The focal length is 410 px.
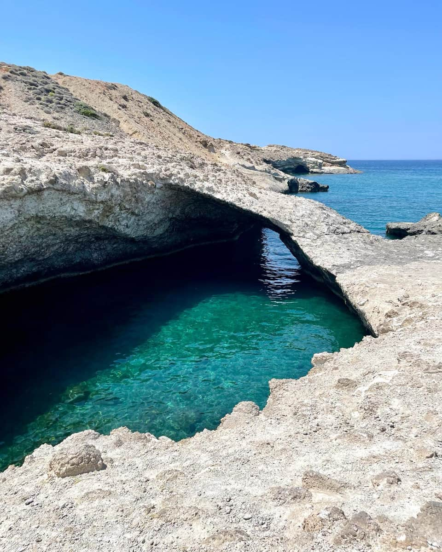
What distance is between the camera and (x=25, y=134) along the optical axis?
20.7m

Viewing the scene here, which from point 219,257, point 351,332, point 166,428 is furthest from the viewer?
point 219,257

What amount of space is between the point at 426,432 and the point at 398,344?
4.49 meters

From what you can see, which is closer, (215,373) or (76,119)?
(215,373)

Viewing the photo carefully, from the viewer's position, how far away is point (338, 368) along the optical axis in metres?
11.1

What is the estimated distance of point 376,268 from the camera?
58.9 feet

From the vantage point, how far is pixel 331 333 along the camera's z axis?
663 inches

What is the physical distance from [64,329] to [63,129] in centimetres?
1340

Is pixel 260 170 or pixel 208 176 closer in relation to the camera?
pixel 208 176

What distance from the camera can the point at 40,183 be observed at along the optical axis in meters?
16.2

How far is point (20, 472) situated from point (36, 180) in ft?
39.1

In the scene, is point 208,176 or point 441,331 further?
point 208,176

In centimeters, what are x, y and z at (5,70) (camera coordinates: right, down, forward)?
(-2091, -1998, 3994)

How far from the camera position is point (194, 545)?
526 cm

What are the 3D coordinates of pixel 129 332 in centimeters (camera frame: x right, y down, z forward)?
(-379, 236, 1706)

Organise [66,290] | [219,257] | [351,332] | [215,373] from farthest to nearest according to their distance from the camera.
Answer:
[219,257]
[66,290]
[351,332]
[215,373]

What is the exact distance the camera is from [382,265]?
1823 cm

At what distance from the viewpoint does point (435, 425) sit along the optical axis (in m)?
7.39

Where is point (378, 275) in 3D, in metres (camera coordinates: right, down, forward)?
(6.51, -0.01, 17.06)

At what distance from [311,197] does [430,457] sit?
63.7 m

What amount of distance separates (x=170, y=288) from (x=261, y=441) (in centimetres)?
1525

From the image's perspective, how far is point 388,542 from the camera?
4.80 m

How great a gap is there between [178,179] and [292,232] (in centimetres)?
657
